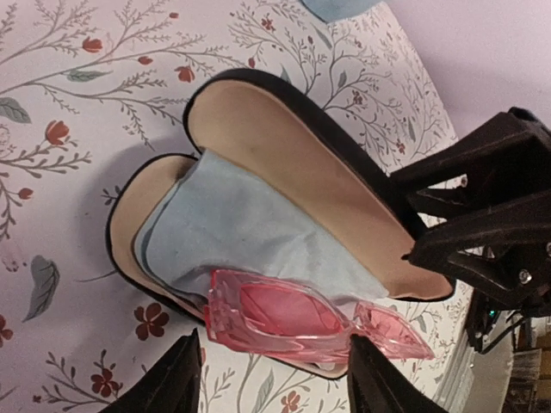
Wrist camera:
Query: What's the z-distance of the point at (406, 26) from the camera? [centimeters]
Result: 44.2
Query: What's the z-distance of the point at (332, 368) from the camera? [centimeters]
Result: 15.2
Query: What's the z-distance of the point at (393, 162) from the camera? [centimeters]
Result: 26.7
Query: What's the z-distance of the point at (417, 192) from the camera? [centimeters]
Result: 12.3
Query: What's the z-distance of the point at (468, 80) from the camera? [centimeters]
Result: 42.1
Query: What's the z-distance of the point at (337, 401) from the camera? [centimeters]
Result: 16.5
Query: Taking depth into account, what's the distance between the point at (468, 80) and the point at (337, 401)? [centimeters]
Result: 53.9
Query: how far is it the point at (332, 368) to the point at (417, 192)
[centimeters]
Result: 11.1
